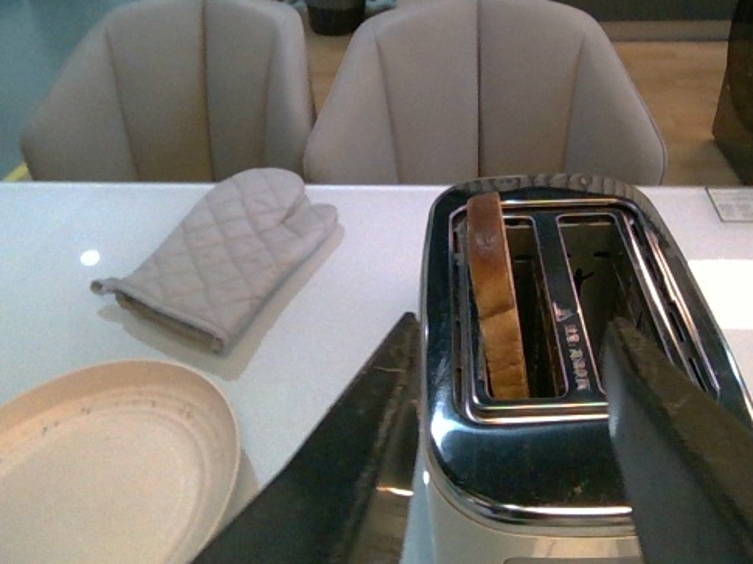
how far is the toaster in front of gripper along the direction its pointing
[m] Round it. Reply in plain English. 0.10 m ahead.
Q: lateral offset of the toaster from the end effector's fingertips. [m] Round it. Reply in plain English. It comes to 0.04 m right.
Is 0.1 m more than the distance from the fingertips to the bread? no
